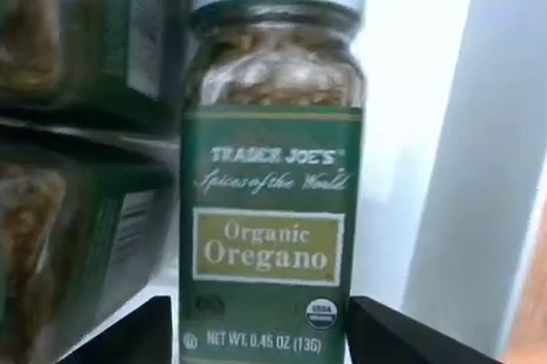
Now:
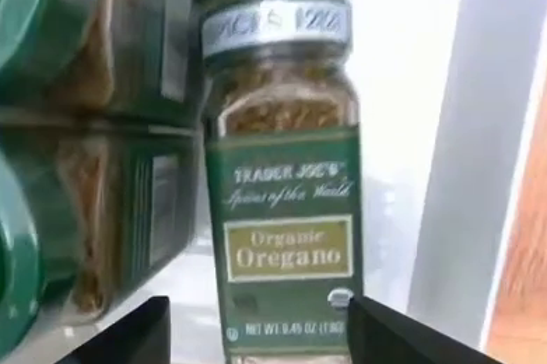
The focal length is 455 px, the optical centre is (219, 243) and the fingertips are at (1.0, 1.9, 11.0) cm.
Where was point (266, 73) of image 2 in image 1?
[260, 36]
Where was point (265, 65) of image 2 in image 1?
[260, 25]
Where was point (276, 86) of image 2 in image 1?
[270, 52]
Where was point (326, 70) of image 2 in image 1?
[331, 42]
